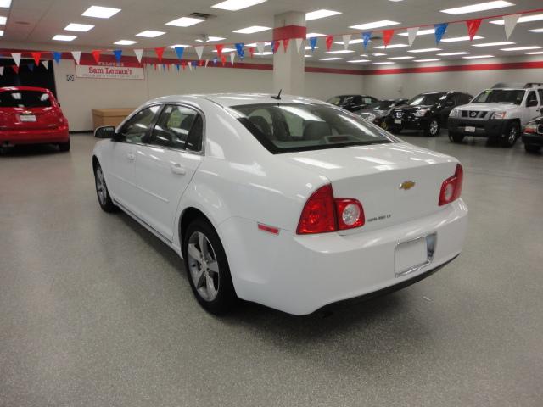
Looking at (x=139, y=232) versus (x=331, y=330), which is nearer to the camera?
(x=331, y=330)

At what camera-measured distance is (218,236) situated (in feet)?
6.98

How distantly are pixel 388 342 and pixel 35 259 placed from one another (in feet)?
9.41

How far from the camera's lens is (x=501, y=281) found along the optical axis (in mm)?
2863

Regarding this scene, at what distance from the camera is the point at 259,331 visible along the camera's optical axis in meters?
2.21

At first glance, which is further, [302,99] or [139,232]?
[139,232]

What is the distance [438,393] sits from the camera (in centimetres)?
175

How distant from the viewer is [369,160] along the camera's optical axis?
2002mm

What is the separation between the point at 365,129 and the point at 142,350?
1.99m

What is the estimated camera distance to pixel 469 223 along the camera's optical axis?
419cm

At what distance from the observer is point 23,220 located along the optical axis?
4.24m

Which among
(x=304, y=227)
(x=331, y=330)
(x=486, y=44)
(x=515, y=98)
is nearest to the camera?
(x=304, y=227)

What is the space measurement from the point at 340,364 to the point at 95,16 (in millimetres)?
11115

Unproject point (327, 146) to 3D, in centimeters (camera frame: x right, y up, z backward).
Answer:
(33, 34, -226)

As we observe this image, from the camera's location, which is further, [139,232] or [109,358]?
[139,232]

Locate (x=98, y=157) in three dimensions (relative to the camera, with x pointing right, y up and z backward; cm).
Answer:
(-190, 51, -422)

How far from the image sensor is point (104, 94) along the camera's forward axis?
16.4m

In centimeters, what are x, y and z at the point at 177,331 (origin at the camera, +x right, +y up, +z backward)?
(-54, -74, -222)

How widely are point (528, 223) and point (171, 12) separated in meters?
9.14

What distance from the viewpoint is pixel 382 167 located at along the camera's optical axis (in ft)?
6.28

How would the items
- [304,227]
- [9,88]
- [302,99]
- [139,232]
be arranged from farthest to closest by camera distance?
[9,88]
[139,232]
[302,99]
[304,227]

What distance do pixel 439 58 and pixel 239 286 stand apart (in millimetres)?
23625

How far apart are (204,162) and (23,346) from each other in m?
1.41
